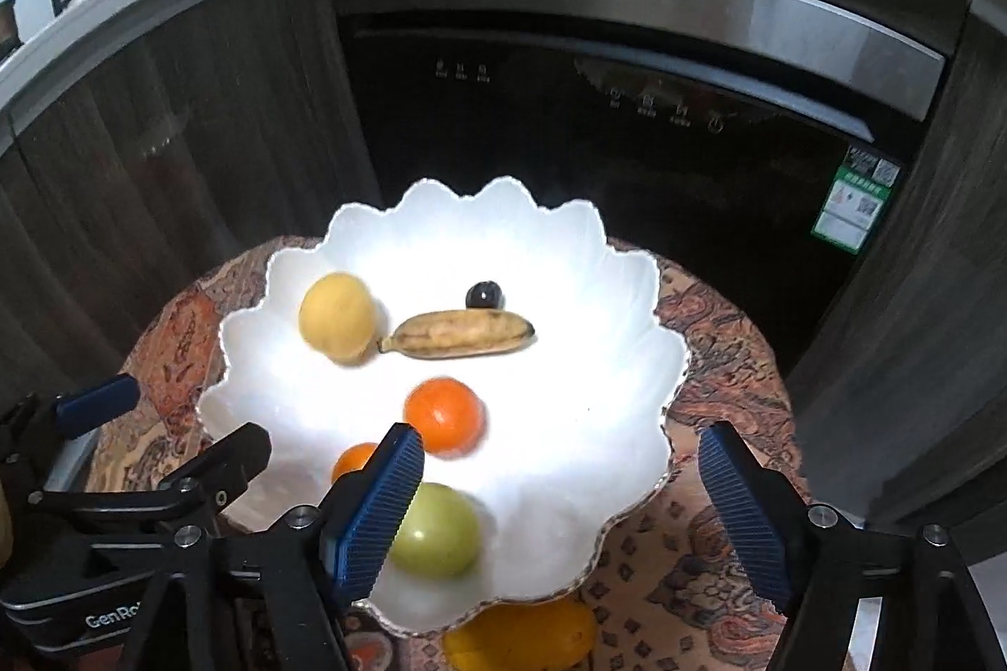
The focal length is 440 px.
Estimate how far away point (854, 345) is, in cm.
35.5
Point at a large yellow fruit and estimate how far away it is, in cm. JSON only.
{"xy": [519, 644], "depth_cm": 15.5}
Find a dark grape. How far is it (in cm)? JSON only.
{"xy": [485, 294], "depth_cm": 29.0}
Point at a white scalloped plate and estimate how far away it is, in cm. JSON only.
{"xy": [576, 374], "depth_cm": 27.3}
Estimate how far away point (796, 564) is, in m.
0.062
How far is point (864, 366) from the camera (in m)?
0.363
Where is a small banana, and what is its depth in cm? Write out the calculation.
Position in the image: (459, 333)
Endpoints: (455, 310), (460, 358)
Size in pixels = sqrt((460 - 455)^2 + (358 - 310)^2) = 48 px
Actual size: about 3.1 cm
Distance from the camera = focal length * actual size / size in pixels = 440 * 3.1 / 48 = 28.4 cm
